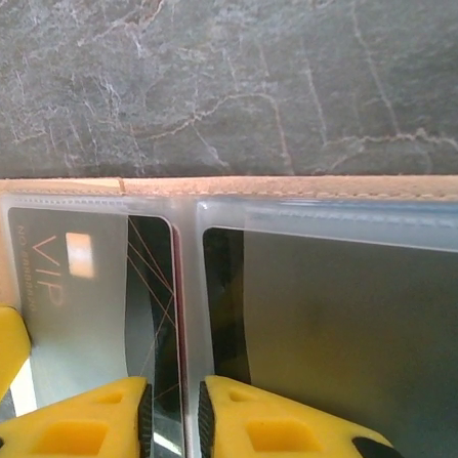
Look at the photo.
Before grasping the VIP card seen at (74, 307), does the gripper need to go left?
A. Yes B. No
A
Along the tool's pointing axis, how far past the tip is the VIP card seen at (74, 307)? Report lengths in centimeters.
2.3 centimeters
